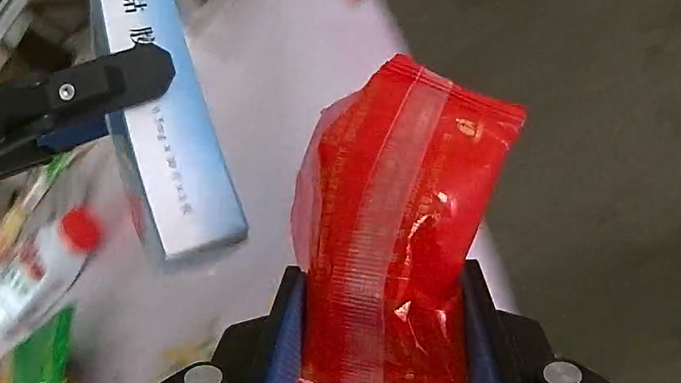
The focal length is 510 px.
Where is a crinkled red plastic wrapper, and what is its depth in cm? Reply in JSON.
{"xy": [403, 161], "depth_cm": 12.6}
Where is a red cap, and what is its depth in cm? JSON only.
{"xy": [78, 227], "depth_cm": 37.0}
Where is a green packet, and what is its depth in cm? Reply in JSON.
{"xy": [33, 372], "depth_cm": 28.9}
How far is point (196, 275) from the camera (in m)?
0.280
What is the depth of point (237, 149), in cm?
33.0
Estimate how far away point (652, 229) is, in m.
0.587
